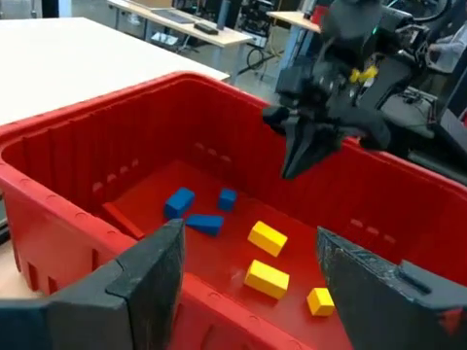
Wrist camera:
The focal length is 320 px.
To separate the yellow cube at (318,297) from the gripper, is it good advice to move the yellow cube at (318,297) toward the camera image's left?
no
Which direction, left or right, in the camera's frame, would you tell someone to slide the gripper so it sits level with the yellow cube at (318,297) side to side?
right
